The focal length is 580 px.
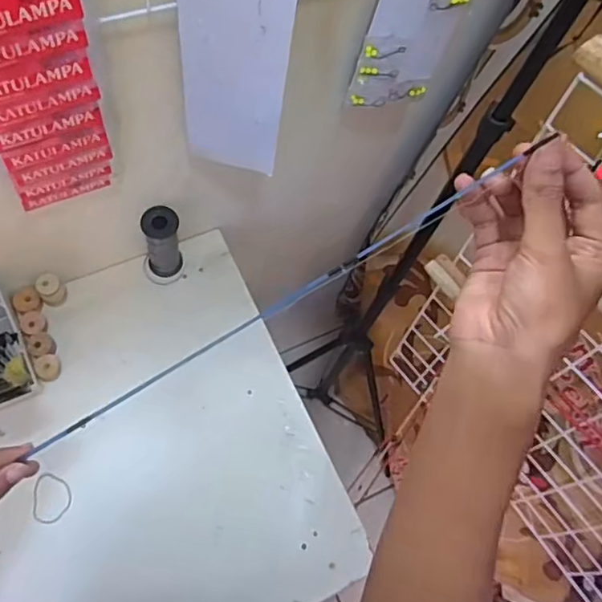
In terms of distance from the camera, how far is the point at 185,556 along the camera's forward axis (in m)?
0.720

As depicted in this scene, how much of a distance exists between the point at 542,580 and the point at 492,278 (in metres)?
0.973

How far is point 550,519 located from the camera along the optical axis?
0.936m

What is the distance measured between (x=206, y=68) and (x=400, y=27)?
0.220 m

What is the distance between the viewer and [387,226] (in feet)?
3.309

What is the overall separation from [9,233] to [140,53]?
0.272 m

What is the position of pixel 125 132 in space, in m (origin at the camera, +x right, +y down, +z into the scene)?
(-0.188, -0.180, 0.585)

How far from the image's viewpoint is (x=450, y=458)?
35.3 cm

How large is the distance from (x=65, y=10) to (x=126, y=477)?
538 millimetres

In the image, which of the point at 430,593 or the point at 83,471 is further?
the point at 83,471

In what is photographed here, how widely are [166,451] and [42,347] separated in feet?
0.685

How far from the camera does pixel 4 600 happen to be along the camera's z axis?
650 millimetres

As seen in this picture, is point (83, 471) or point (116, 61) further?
point (83, 471)

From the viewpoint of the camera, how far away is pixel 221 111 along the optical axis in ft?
1.852

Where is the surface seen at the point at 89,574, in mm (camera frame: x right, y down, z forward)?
(-249, 310, 685)

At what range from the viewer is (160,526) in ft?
2.372

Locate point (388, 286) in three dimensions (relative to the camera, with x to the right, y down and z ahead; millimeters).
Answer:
(127, -28, 911)

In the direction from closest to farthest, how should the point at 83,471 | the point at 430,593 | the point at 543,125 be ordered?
the point at 430,593
the point at 543,125
the point at 83,471

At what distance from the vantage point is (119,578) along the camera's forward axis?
69.5 cm

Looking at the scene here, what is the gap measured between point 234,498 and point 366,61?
0.544 m

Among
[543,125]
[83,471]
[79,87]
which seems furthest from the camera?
[83,471]

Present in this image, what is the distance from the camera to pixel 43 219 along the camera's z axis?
64.5 centimetres
